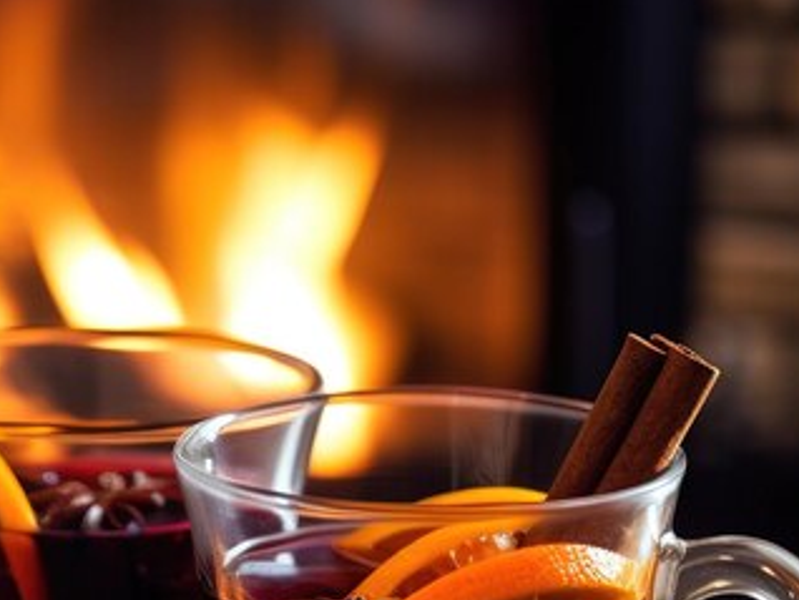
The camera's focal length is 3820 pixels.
In real life, the star anise at column 101, row 500 is about 0.026 m long.
To fit around the cinnamon stick in glass at column 636, row 417, the fingers should spread 0.016 m.
As the crow flies, the star anise at column 101, row 500 to the cinnamon stick in glass at column 636, row 417 is 0.106 m.
